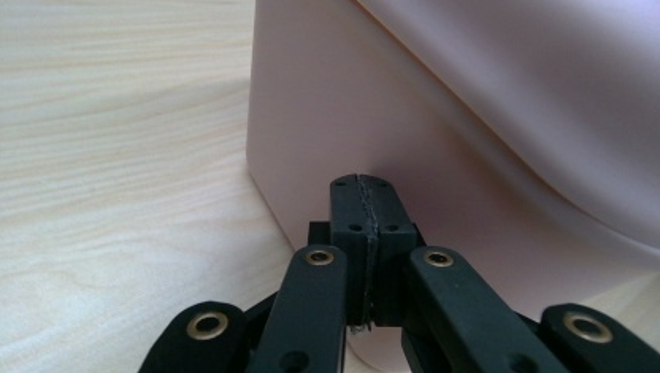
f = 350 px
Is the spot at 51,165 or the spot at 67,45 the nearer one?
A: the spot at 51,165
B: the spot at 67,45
A
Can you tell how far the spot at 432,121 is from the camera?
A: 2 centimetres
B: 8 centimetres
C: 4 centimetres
B
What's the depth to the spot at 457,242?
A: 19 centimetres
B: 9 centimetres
B
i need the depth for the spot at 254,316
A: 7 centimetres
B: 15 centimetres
A
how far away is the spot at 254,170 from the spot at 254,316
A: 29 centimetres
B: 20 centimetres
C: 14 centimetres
C
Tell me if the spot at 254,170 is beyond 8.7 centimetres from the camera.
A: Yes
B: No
A
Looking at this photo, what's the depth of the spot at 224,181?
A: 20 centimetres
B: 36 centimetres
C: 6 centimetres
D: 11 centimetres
A
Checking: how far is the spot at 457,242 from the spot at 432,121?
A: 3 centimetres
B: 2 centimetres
A
